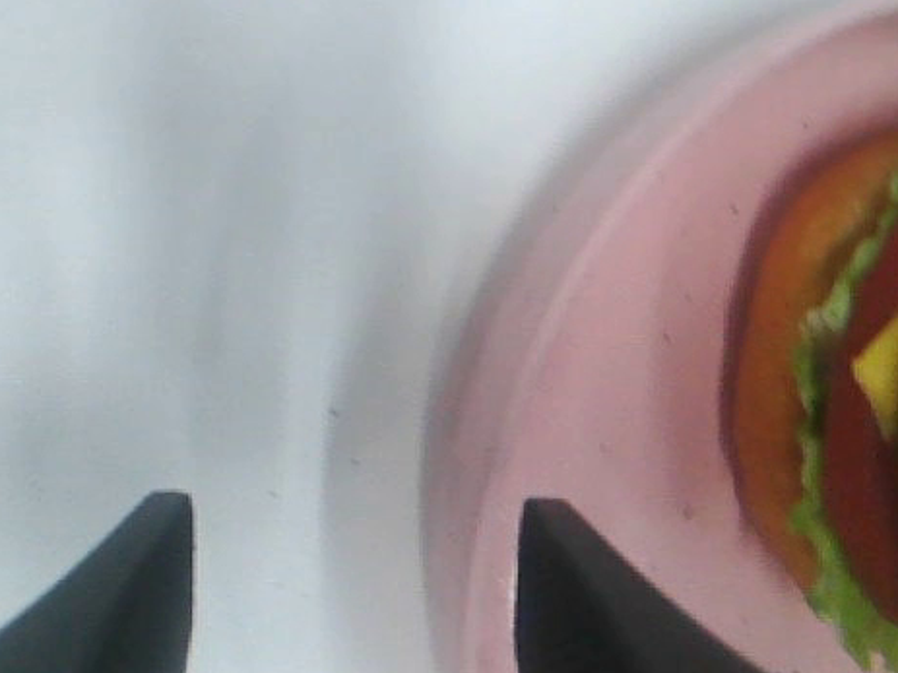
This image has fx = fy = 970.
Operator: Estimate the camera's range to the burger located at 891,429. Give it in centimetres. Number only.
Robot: 16.3
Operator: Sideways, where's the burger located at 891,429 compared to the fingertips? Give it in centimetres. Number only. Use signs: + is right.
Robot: 8.8
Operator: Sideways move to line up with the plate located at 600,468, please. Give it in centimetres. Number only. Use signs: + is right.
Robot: 4.5
